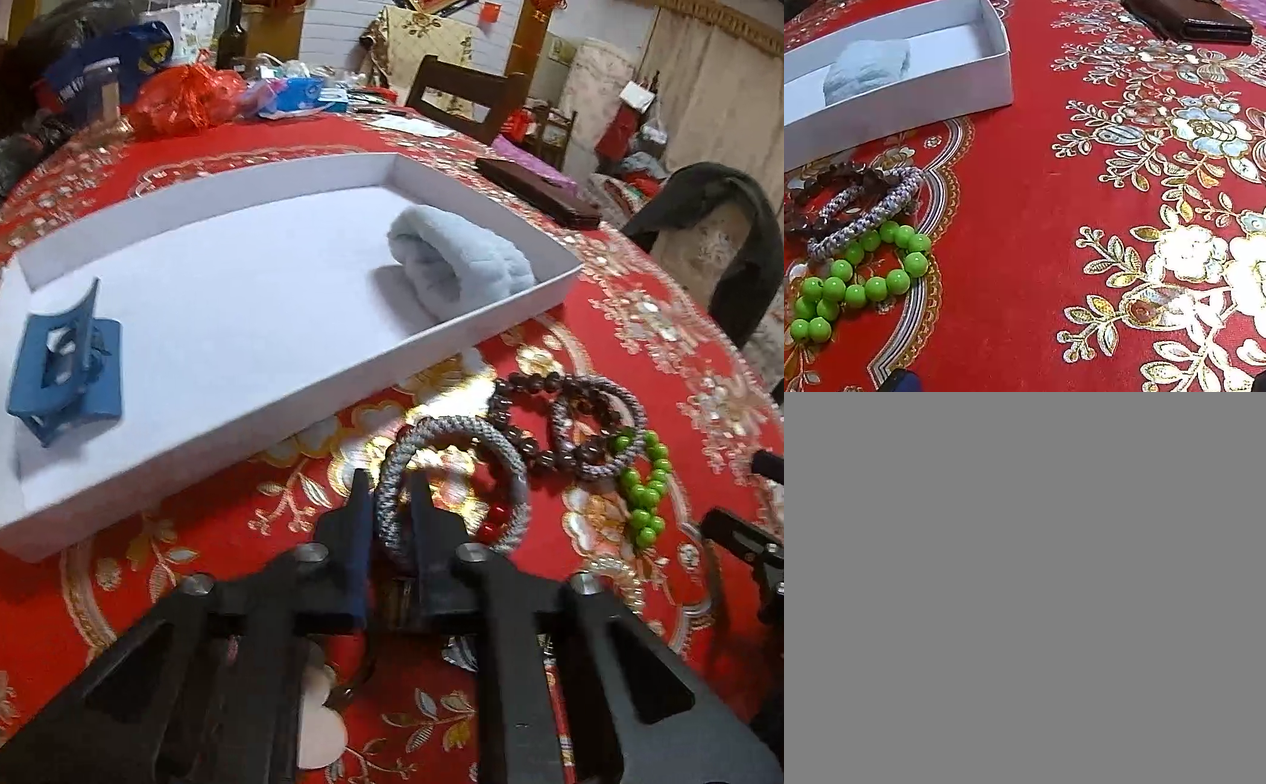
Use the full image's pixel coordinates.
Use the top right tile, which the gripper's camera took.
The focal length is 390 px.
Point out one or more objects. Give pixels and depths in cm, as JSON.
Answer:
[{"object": "brown wallet", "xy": [1184, 15], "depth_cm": 30.3}]

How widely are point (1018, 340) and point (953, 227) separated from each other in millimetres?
61

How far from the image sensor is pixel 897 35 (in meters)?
0.370

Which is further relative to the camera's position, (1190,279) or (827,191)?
(827,191)

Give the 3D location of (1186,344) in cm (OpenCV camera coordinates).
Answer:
(5.1, 4.7, 11.0)

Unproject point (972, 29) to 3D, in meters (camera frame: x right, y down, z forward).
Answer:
(-0.055, -0.165, 0.358)

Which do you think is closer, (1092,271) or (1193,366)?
(1193,366)

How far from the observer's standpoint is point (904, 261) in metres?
0.142

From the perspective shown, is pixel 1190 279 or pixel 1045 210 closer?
pixel 1190 279

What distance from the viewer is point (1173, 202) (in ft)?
0.515

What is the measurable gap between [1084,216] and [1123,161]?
0.042 metres

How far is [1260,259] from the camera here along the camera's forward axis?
0.130 m

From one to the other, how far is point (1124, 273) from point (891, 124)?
16.1cm

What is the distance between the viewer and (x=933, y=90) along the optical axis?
212 mm

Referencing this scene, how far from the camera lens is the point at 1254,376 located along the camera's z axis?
9.7 centimetres

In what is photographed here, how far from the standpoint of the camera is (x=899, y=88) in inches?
8.06

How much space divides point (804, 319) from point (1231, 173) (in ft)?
0.653

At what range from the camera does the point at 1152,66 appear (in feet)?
0.853
